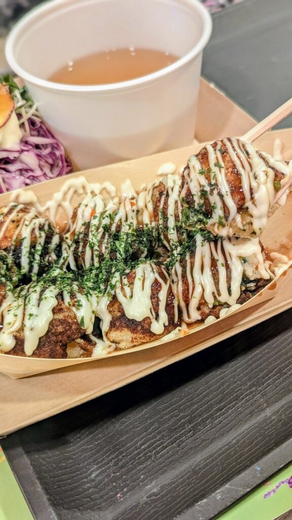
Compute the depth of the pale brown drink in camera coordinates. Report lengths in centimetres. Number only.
24.9
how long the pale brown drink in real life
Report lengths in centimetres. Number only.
6.3
